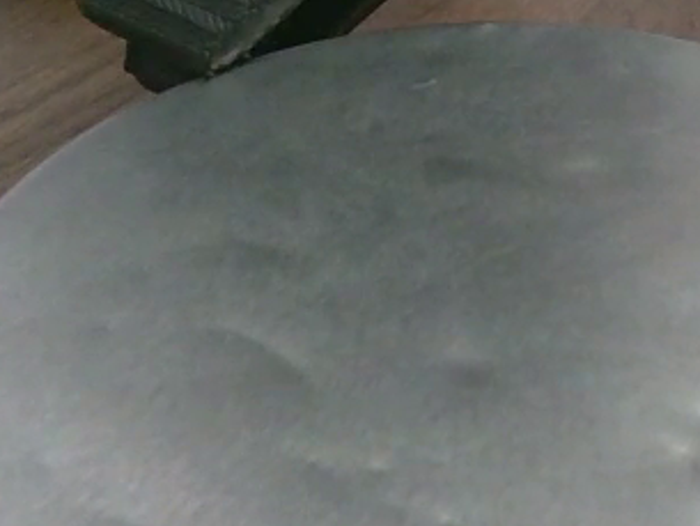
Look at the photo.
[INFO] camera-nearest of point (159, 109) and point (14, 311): point (14, 311)
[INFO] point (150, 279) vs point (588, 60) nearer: point (150, 279)
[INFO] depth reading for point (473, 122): 8.1 centimetres
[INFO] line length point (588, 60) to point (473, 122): 1.6 centimetres
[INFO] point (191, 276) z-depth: 6.7 centimetres
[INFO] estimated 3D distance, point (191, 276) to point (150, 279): 0.3 centimetres
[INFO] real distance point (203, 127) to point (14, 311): 2.6 centimetres
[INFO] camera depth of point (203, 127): 8.3 centimetres
